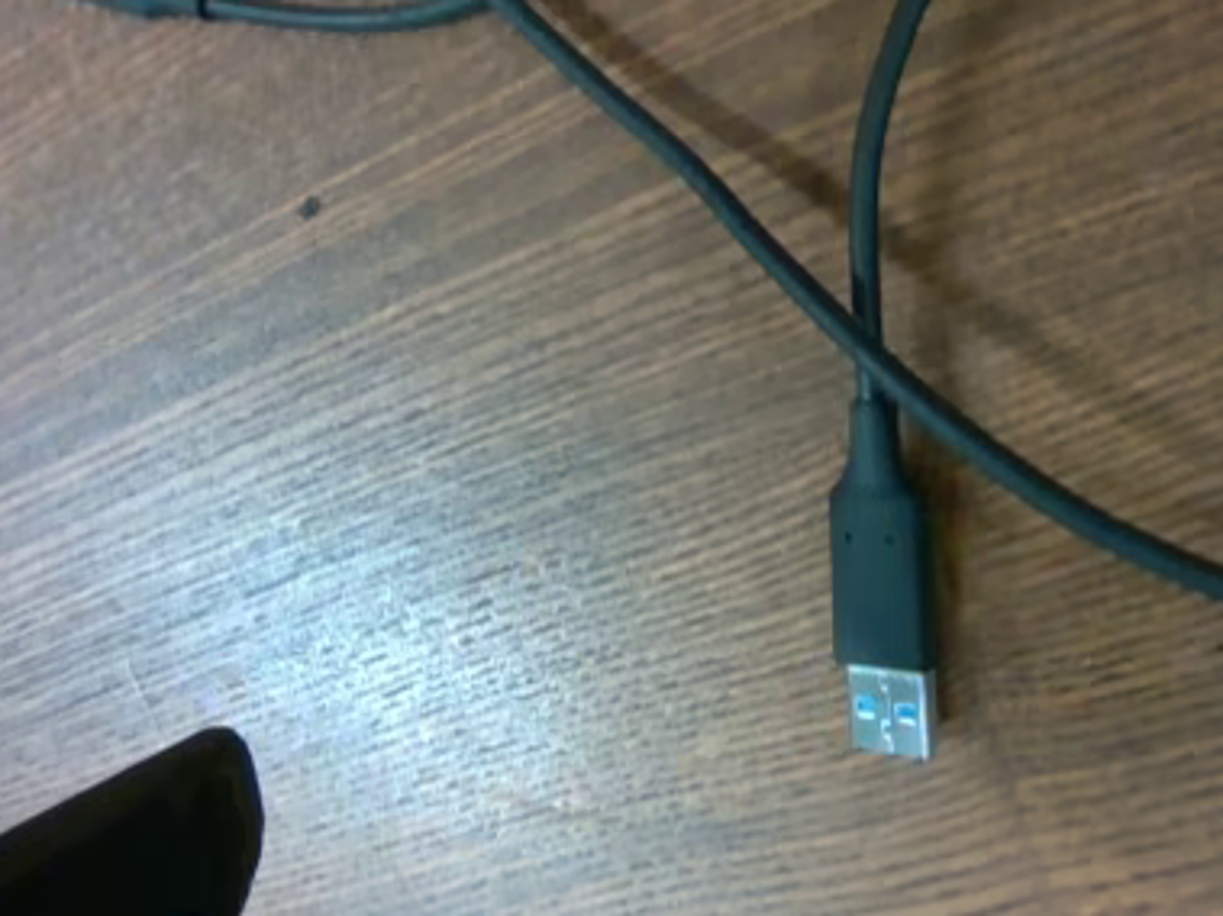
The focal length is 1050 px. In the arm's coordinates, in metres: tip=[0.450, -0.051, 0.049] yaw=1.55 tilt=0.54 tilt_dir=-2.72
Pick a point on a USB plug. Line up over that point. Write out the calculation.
USB plug: at (885, 637)
Going straight down, the gripper lands at: (862, 675)
Gap right in the picture: about 0.004 m
Gap up in the picture: about 0.006 m
Picture right, in the arm's axes = (cos(yaw), sin(yaw)) = (cos(1.55), sin(1.55)) = (0.021, 1.000)
Picture up, in the arm's axes = (-sin(yaw), cos(yaw)) = (-1.000, 0.021)
Move = gap right * picture right + gap up * picture up = 0.004 * (0.021, 1.000) + 0.006 * (-1.000, 0.021) = (-0.006, 0.004) m
Goal = tip + move = (0.450, -0.051) + (-0.006, 0.004) = (0.444, -0.047) m
Distance to move = sqrt((-0.006)^2 + 0.004^2) = 0.007 m
Already lined up (within 0.02 m)? 0.007 < 0.02, so yes
